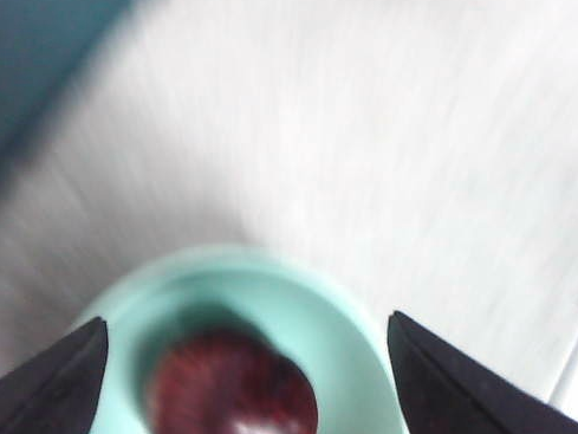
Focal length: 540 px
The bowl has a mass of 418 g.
Left or right: where is the bowl at pixel (x=336, y=324) relative to the jaws? Answer: With respect to the fingers, the bowl at pixel (x=336, y=324) is located on the right.
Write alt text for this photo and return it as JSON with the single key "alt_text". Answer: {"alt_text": "Black gripper fingers on either side of a teal bowl with a dark red item inside"}
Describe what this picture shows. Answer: A blurry close-up shows a pale teal bowl holding a dark red object on a light grey surface, with black gripper fingers on either side and a dark bluish shape in the upper left corner.
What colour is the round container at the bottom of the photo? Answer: Light teal green
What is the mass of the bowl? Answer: 418 g
